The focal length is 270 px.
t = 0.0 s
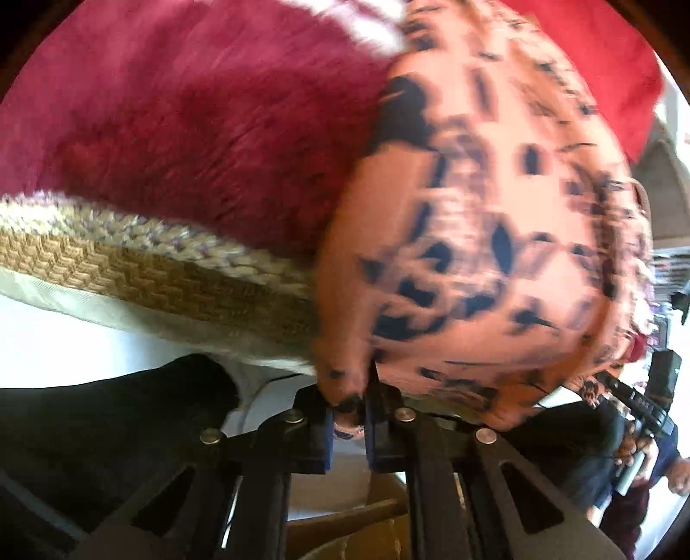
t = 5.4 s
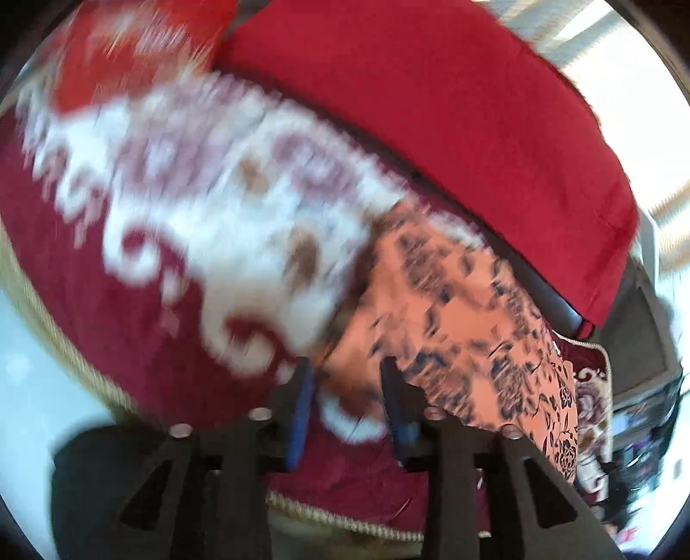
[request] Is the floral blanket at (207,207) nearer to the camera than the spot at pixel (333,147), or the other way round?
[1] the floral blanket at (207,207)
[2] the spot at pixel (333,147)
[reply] [1]
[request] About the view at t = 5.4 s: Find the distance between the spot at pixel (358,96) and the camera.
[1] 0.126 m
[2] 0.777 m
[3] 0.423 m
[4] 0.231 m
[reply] [3]
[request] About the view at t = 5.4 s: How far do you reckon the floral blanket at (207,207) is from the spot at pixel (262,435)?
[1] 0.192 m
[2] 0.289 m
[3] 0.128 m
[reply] [1]
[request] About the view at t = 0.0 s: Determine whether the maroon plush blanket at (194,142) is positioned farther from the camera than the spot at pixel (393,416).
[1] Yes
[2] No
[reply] [2]
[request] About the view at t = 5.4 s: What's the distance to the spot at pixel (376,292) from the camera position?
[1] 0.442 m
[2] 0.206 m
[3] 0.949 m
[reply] [2]
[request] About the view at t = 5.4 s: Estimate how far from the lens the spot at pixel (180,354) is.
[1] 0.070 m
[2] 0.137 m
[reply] [2]
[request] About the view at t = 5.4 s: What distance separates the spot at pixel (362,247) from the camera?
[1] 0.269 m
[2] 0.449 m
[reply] [1]
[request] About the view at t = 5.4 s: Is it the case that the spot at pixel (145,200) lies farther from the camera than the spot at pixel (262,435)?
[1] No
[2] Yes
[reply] [2]
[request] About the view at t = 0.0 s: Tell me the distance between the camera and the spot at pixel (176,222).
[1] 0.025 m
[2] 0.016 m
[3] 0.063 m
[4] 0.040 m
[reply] [3]
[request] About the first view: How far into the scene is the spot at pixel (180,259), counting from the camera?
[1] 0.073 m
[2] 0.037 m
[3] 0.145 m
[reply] [1]
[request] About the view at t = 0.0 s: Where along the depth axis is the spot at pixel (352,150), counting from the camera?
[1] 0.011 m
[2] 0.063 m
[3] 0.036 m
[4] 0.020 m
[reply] [2]
